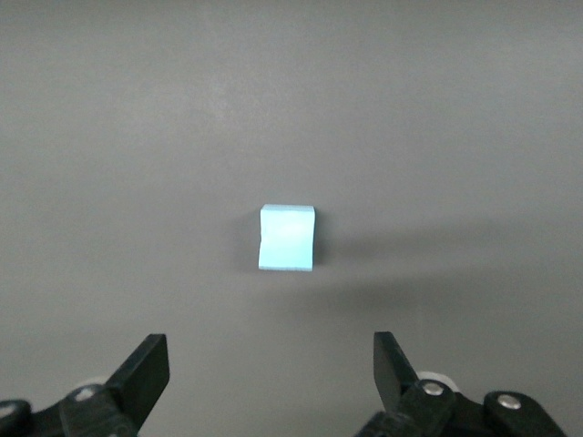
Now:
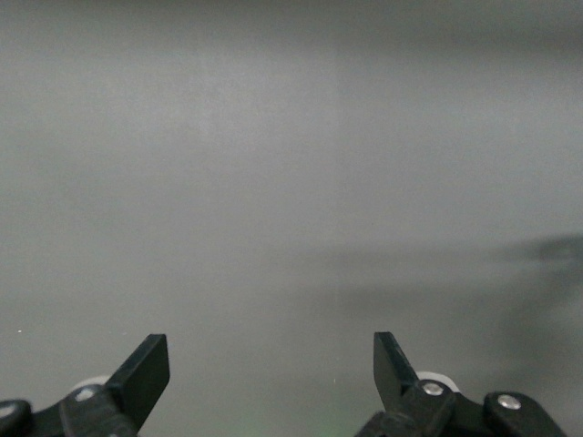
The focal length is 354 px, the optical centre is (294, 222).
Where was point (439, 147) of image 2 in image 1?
[552, 97]
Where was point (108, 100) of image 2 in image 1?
[78, 85]
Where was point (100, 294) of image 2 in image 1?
[97, 353]
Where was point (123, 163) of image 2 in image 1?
[108, 170]
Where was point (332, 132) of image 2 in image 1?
[397, 93]
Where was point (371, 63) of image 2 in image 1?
out of view
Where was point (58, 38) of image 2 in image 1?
out of view
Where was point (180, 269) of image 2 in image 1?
[202, 307]
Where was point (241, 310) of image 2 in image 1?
[291, 356]
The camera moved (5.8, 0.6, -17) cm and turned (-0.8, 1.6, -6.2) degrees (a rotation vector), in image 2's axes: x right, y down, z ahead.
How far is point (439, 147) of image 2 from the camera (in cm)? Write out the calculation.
Same point in image 1: (552, 97)
Lens distortion: small
With the camera's turn undone = (552, 97) rotated by (0.8, -1.6, 6.2) degrees = (550, 122)
Disparity in x = 550 - 439 = 111 px
Pixels from centre = 550 - 294 = 256 px
Depth = (focal length × move right - pixels from centre × move ahead) / disparity = (354 × 5.8 - 256 × (-17)) / 111 = (2053.2 - (-4352)) / 111 = 6405.2 / 111 = 57.7 cm
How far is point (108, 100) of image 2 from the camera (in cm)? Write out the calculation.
Same point in image 1: (78, 85)
Lens distortion: small
With the camera's turn undone = (78, 85) rotated by (0.8, -1.6, 6.2) degrees = (80, 53)
Disparity in y = 53 - 100 = -47 px
Pixels from centre = 53 - 222 = -169 px
Depth = (focal length × move down - pixels from centre × move ahead) / disparity = (354 × 0.6 - (-169) × (-17)) / (-47) = (212.4 - 2873) / (-47) = -2660.6 / (-47) = 56.6 cm
